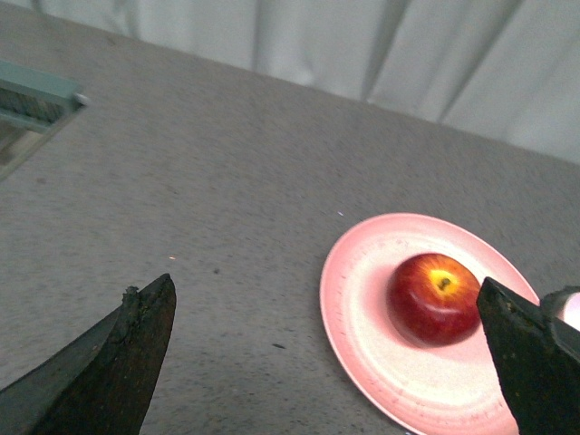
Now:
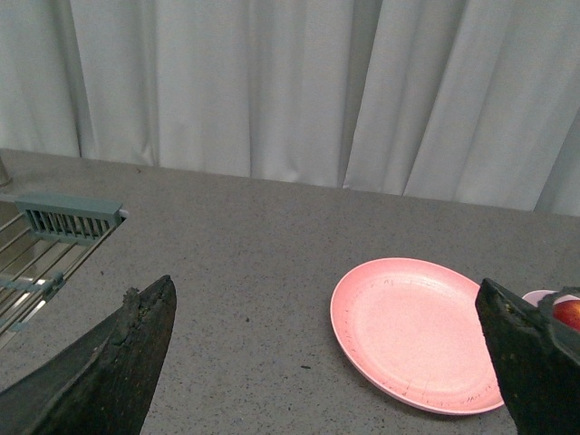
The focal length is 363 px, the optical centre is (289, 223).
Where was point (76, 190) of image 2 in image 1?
[26, 58]
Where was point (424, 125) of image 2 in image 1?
[495, 32]
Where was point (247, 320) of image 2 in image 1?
[216, 271]
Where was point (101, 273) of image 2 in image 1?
[41, 181]
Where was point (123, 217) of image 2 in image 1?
[81, 104]
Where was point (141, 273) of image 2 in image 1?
[92, 187]
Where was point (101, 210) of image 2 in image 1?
[52, 91]
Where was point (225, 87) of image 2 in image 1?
out of view
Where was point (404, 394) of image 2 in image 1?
[394, 402]
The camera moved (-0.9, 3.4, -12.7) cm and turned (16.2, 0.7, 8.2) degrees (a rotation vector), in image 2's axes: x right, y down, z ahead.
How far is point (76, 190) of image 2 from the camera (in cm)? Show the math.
Same point in image 1: (26, 58)
Lens distortion: small
Corrected for the turn = (26, 58) rotated by (-16.2, -0.7, -8.2) degrees = (25, 205)
Disparity in x = 25 − 76 = -51 px
Pixels from centre = 25 − 289 = -264 px
Depth = (focal length × move right − pixels from centre × move ahead) ÷ disparity = (363 × (-0.9) − (-264) × (-12.7)) ÷ (-51) = (-326.7 − 3352.8) ÷ (-51) = -3679.5 ÷ (-51) = 72.1 cm
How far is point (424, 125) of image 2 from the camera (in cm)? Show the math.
Same point in image 1: (495, 32)
Lens distortion: small
Corrected for the turn = (495, 32) rotated by (-16.2, -0.7, -8.2) degrees = (449, 126)
Disparity in x = 449 − 424 = 25 px
Pixels from centre = 449 − 289 = 160 px
Depth = (focal length × move right − pixels from centre × move ahead) ÷ disparity = (363 × (-0.9) − 160 × (-12.7)) ÷ 25 = (-326.7 − (-2032)) ÷ 25 = 1705.3 ÷ 25 = 68.2 cm
